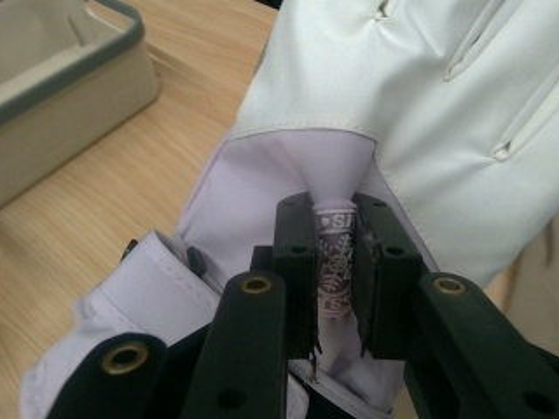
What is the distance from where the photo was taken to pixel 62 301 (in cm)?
30.8

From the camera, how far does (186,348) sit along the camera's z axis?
0.063 m

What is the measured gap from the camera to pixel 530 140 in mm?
111

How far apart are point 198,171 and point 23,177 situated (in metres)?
0.161

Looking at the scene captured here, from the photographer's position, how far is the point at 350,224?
0.098m

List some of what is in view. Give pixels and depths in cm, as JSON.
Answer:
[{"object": "bin", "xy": [9, 112], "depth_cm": 31.5}, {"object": "white glove", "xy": [448, 112], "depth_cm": 11.3}]

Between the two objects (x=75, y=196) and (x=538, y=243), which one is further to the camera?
(x=75, y=196)

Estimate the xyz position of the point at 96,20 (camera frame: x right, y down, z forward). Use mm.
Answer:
(-208, -216, 437)

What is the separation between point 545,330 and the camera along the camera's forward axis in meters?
0.256

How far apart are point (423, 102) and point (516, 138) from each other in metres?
0.030

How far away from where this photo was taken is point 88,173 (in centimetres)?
38.1

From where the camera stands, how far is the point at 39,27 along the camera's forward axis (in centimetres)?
46.8

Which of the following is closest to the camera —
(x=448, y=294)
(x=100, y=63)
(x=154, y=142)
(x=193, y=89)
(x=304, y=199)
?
(x=448, y=294)

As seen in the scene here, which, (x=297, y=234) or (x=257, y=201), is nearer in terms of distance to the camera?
(x=297, y=234)

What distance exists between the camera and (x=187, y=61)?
1.550 ft

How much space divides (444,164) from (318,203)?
44 mm

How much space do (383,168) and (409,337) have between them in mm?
58

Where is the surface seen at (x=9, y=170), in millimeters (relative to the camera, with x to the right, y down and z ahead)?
(-242, -35, 346)
